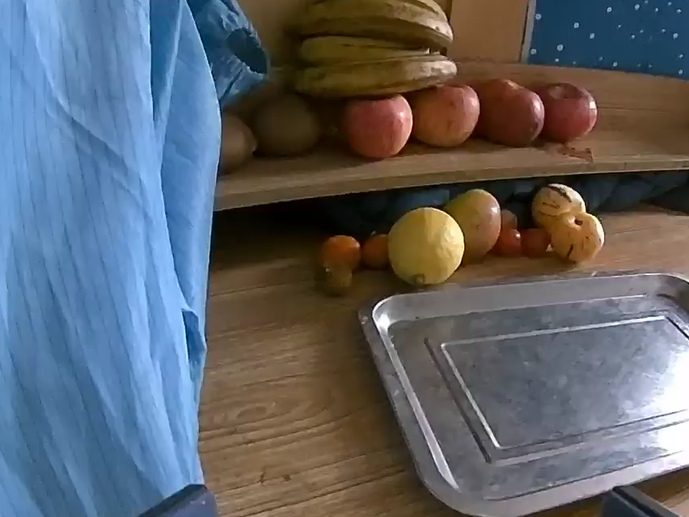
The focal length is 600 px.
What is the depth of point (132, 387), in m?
0.188
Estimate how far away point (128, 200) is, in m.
0.184
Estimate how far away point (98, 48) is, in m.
0.167
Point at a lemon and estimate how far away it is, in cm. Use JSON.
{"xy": [428, 246], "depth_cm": 41.0}
